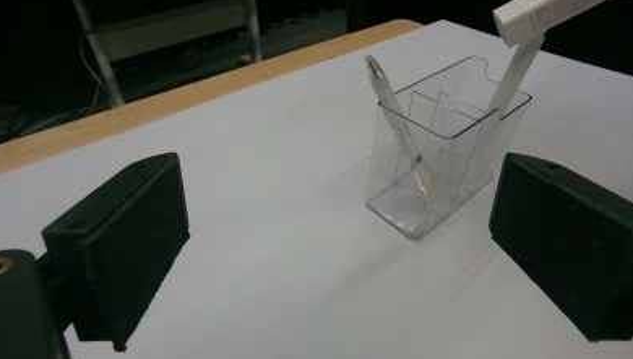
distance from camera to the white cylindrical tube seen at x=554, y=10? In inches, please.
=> 8.3 inches
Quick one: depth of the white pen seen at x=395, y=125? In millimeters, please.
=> 245 millimeters
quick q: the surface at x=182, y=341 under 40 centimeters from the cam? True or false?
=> True
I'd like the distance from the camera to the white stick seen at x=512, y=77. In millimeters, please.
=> 247 millimeters
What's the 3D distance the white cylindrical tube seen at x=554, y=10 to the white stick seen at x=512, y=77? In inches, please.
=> 1.8 inches
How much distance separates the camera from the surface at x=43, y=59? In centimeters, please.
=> 155.2 centimeters
